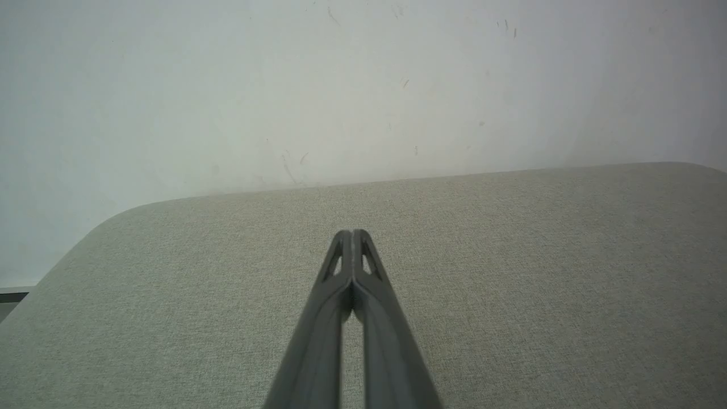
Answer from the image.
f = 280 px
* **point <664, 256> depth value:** 26.8 centimetres
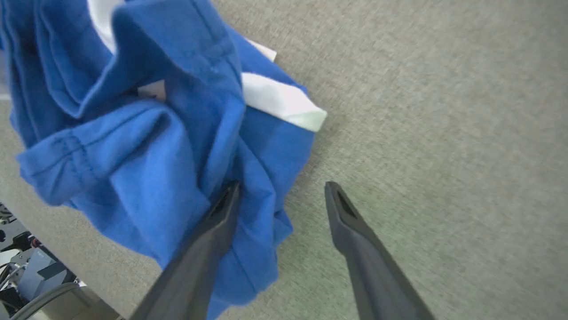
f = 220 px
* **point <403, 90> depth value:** 12.3 centimetres
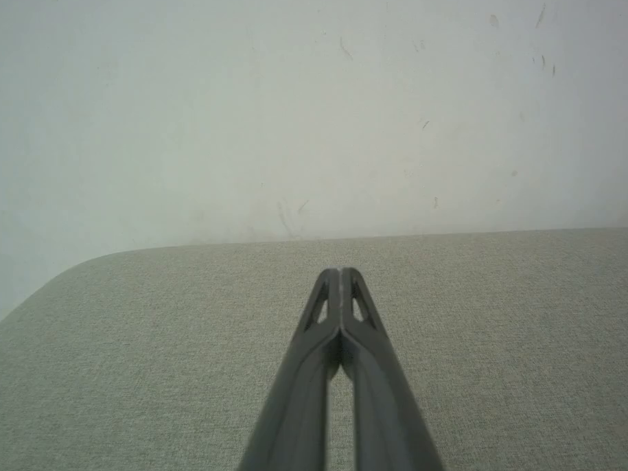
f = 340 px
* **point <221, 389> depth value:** 25.7 centimetres
